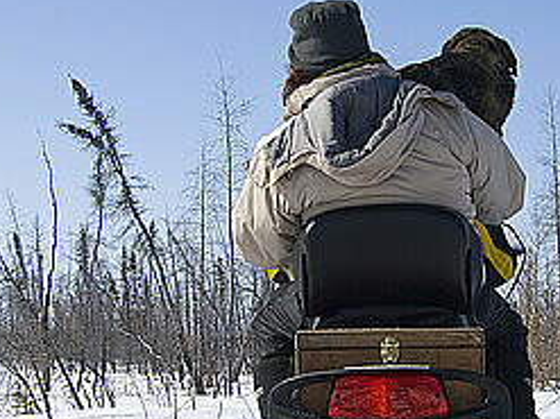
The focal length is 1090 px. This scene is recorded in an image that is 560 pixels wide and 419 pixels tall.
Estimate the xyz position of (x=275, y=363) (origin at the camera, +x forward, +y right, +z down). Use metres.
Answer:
(4.26, -0.01, 0.60)

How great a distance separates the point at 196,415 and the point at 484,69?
700 cm

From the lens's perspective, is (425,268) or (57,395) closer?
(425,268)

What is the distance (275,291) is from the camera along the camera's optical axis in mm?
4426

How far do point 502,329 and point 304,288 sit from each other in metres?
0.83

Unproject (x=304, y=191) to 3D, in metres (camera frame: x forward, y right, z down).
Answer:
(3.91, 0.09, -0.07)

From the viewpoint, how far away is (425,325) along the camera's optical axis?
3.83 meters

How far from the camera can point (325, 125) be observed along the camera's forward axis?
12.5 feet

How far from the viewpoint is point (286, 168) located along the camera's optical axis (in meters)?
3.86

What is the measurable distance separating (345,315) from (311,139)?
0.63 metres

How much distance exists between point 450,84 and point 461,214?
818 millimetres

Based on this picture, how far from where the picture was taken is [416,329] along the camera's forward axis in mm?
3447

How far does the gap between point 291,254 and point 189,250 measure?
28.3 m

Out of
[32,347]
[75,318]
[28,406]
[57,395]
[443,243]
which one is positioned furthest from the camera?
[75,318]

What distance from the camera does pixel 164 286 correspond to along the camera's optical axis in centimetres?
1657

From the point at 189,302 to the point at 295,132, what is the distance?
23843 millimetres

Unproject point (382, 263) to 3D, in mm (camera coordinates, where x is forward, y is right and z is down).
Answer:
(3739, 352, 187)

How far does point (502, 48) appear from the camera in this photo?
461cm

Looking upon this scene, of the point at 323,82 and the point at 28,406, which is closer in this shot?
the point at 323,82

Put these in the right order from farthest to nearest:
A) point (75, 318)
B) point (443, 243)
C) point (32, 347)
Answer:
1. point (75, 318)
2. point (32, 347)
3. point (443, 243)

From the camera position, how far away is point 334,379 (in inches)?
135

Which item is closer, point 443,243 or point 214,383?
point 443,243

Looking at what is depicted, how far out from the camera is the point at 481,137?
403cm
